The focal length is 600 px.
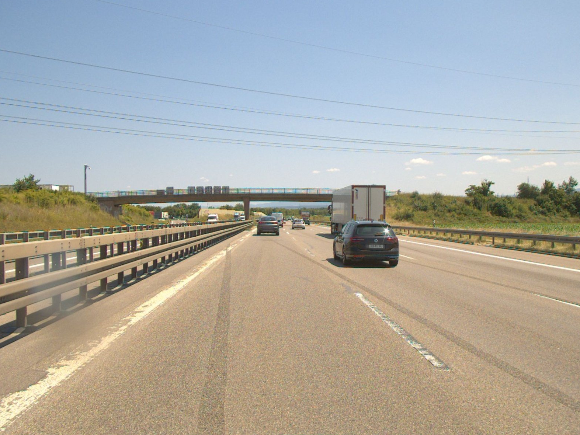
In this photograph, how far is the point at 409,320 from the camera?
352 inches

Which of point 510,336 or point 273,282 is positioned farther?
point 273,282

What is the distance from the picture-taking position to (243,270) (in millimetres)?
17102

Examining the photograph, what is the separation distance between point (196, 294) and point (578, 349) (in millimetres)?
6933

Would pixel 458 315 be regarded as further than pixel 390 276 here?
No

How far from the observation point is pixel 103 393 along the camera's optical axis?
512cm

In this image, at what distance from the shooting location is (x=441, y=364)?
6.30 metres

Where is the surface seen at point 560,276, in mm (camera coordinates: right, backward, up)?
(7242, -16015, -1501)

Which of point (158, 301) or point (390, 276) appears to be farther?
point (390, 276)

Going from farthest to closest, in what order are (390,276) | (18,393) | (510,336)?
(390,276) → (510,336) → (18,393)

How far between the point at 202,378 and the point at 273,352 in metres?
1.24

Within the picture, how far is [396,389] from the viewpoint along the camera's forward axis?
5.35 m

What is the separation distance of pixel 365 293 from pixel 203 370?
6.55 m

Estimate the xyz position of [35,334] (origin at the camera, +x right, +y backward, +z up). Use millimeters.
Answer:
(-3301, -7690, -1446)

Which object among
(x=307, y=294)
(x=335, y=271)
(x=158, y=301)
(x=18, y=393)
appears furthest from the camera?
(x=335, y=271)

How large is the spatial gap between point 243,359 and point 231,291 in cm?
581

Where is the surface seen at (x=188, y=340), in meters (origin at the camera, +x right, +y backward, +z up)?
(-1.26, -7.43, -1.46)

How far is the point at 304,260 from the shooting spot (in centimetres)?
2141

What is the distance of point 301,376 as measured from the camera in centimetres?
576

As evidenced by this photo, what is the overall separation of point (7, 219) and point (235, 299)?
63.0m

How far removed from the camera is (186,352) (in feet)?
22.1

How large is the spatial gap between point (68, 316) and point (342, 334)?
4.30m

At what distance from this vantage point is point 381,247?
17.7 meters
